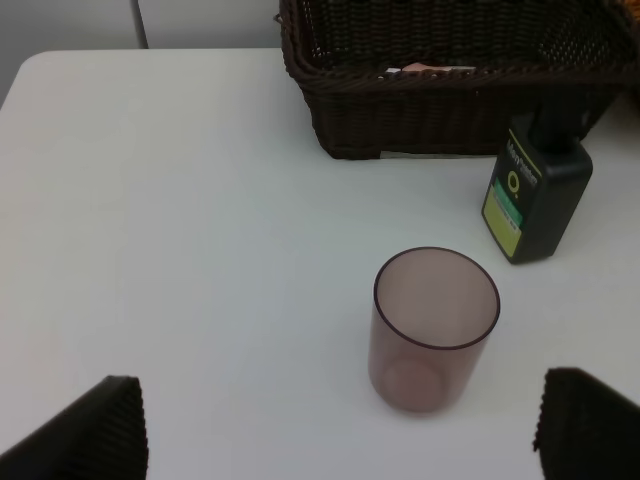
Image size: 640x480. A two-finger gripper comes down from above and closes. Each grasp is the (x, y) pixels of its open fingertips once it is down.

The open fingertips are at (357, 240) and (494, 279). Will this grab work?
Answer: No

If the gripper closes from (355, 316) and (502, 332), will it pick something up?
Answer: Yes

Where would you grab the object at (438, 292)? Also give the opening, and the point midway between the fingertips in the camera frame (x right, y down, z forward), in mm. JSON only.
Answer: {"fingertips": [[354, 298], [508, 345]], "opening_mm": 90, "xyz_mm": [60, 44, 349]}

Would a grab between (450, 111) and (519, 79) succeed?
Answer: No

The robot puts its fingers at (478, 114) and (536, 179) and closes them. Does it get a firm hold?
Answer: No

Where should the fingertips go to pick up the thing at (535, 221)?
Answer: [[495, 115], [615, 151]]

